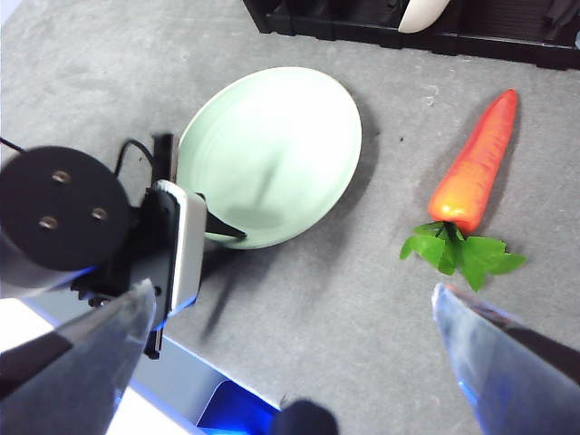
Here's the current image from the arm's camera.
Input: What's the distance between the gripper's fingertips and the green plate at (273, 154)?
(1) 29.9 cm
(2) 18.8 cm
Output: (1) 29.9 cm
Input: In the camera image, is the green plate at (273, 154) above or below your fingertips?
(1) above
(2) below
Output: (1) above
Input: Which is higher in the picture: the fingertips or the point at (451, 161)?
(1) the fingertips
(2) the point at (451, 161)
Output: (2) the point at (451, 161)
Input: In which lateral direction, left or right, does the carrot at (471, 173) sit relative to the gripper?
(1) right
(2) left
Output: (1) right
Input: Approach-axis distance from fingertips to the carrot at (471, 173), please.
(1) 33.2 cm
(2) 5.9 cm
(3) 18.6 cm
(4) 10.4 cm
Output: (3) 18.6 cm
